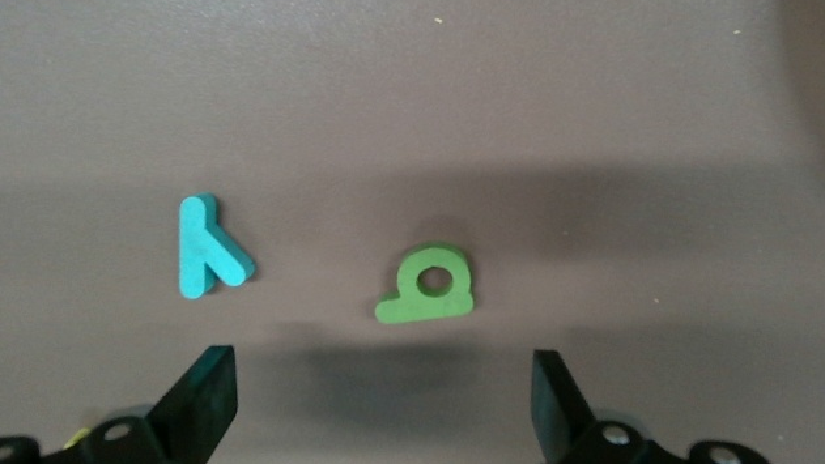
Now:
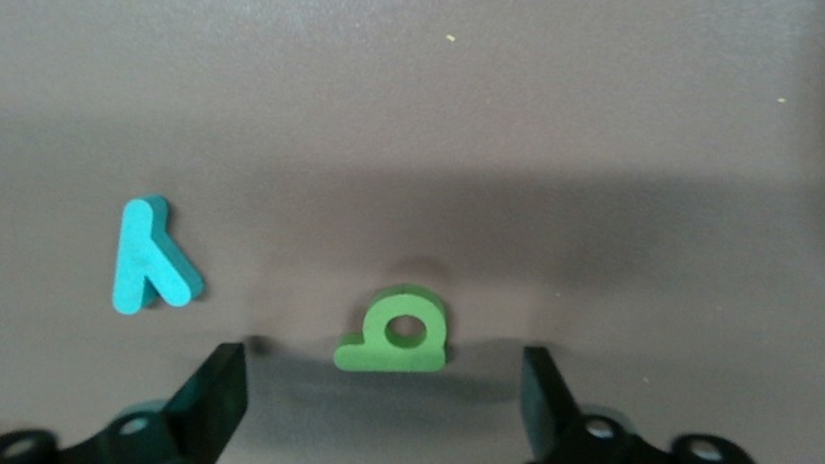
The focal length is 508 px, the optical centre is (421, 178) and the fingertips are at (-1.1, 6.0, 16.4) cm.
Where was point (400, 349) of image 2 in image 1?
[432, 297]
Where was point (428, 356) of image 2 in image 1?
[457, 301]
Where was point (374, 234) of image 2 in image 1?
[397, 201]
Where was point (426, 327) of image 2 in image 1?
[452, 275]
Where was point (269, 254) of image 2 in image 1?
[308, 232]
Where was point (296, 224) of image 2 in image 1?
[327, 202]
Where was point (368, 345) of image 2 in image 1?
[403, 298]
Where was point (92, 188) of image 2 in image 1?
[150, 194]
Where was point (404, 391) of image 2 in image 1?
[440, 342]
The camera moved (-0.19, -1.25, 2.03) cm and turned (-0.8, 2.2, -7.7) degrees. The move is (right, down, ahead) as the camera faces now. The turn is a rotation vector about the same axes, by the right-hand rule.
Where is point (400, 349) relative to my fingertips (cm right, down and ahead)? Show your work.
In image 1: (432, 297)
Lens distortion: small
Corrected for the turn = (432, 297) rotated by (0.8, -2.2, 7.7) degrees = (397, 289)
Shift in y = 289 − 349 = -60 px
Pixels from centre = 289 − 178 = 111 px
Depth = (focal length × move down − pixels from centre × move ahead) / shift = (508 × (-1.25) − 111 × 2.03) / (-60) = (-635 − 225.33) / (-60) = -860.33 / (-60) = 14.3 cm
Right of the camera = (x − centre x) × depth / focal length = (400 − 421) × 14.3 / 508 = -0.6 cm
Down from the camera = (y − centre y) × depth / focal length = (349 − 178) × 14.3 / 508 = 4.8 cm
From the fingertips = (right, down, depth) − fingertips = (-0.6, 4.8, 14.3) − (-1.1, 6.0, 16.4) = (0.5, -1.2, -2.1) cm
Between the fingers? maybe
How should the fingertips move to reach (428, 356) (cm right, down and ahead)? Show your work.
In image 1: (457, 301)
Lens distortion: small
Corrected for the turn = (457, 301) rotated by (0.8, -2.2, 7.7) degrees = (421, 296)
Shift in y = 296 − 356 = -60 px
Pixels from centre = 296 − 178 = 118 px
Depth = (focal length × move down − pixels from centre × move ahead) / shift = (508 × (-1.25) − 118 × 2.03) / (-60) = (-635 − 239.54) / (-60) = -874.54 / (-60) = 14.6 cm
Right of the camera = (x − centre x) × depth / focal length = (428 − 421) × 14.6 / 508 = 0.2 cm
Down from the camera = (y − centre y) × depth / focal length = (356 − 178) × 14.6 / 508 = 5.1 cm
From the fingertips = (right, down, depth) − fingertips = (0.2, 5.1, 14.6) − (-1.1, 6.0, 16.4) = (1.3, -0.9, -1.8) cm
Between the fingers? maybe
